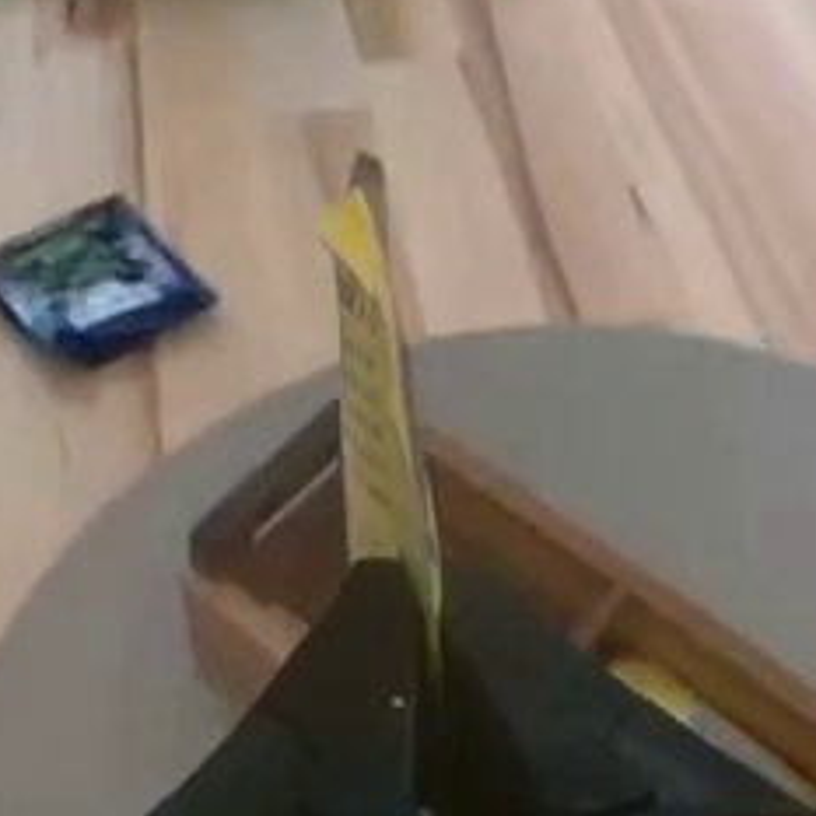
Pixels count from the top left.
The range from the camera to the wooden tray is 11 inches.
